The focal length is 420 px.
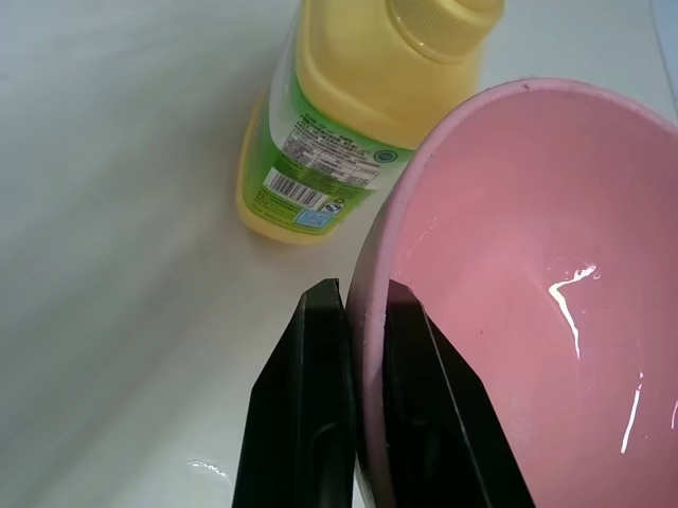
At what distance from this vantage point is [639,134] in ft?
0.39

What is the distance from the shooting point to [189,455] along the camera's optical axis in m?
0.19

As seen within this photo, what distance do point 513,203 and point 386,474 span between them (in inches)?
4.13

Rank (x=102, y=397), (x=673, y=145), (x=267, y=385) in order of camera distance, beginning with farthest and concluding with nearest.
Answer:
(x=102, y=397), (x=673, y=145), (x=267, y=385)

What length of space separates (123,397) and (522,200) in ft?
0.62

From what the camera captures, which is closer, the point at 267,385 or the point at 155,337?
the point at 267,385

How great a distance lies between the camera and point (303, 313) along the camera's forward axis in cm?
7.2

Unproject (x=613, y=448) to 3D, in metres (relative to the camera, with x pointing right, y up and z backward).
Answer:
(0.100, -0.069, -0.147)

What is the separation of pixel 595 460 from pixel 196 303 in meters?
0.18

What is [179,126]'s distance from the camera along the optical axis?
23.2 cm

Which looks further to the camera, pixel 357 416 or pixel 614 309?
pixel 614 309

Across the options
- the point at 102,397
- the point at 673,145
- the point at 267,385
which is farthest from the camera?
the point at 102,397

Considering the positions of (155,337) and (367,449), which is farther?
(155,337)

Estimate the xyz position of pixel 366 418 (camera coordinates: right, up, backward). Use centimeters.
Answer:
(0.5, -2.6, -6.5)

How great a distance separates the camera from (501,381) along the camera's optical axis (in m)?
0.14

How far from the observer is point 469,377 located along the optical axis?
0.06 meters

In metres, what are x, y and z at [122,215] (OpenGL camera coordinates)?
(-0.107, 0.019, -0.210)

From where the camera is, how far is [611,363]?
0.15m

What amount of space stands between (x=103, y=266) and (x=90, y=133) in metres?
0.07

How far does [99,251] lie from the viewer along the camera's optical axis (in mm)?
202

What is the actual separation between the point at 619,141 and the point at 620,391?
91 millimetres

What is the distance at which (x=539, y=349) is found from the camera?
148 millimetres

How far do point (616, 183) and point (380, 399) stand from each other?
120 mm
